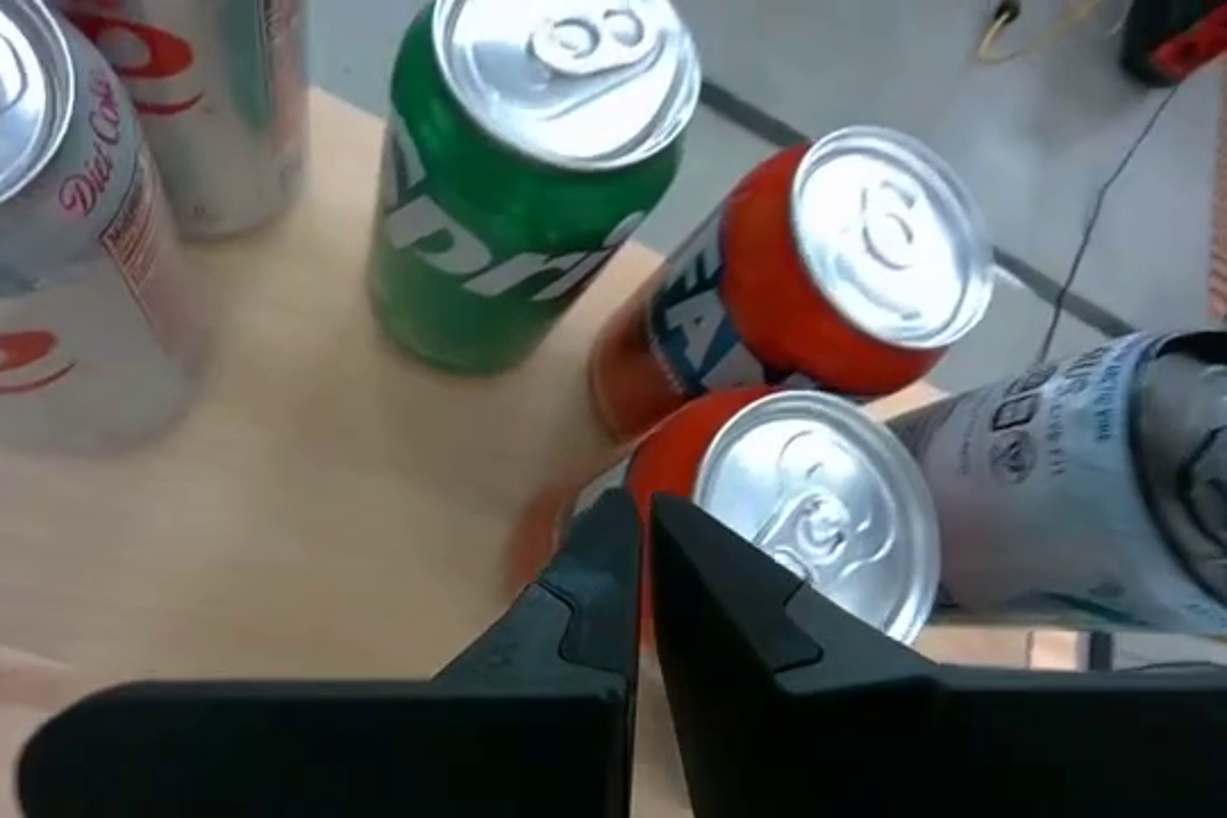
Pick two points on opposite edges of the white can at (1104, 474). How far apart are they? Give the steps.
Actual size ≈ 5.1 cm
Edges: (1104, 344), (1104, 619)
Size in the image = 619 − 344 = 275 px
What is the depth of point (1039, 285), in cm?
183.3
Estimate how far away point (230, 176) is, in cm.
20.1
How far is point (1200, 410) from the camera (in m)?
0.131
